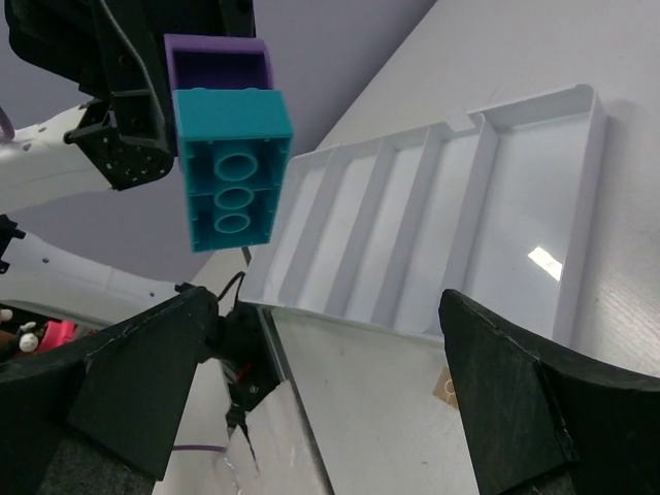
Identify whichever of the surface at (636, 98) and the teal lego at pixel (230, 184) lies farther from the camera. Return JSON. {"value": "surface at (636, 98)"}
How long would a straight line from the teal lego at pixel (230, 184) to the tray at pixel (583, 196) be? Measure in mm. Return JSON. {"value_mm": 336}
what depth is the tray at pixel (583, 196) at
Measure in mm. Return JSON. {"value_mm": 352}
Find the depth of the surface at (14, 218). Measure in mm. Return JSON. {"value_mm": 688}
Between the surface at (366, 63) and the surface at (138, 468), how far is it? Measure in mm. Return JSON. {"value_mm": 789}
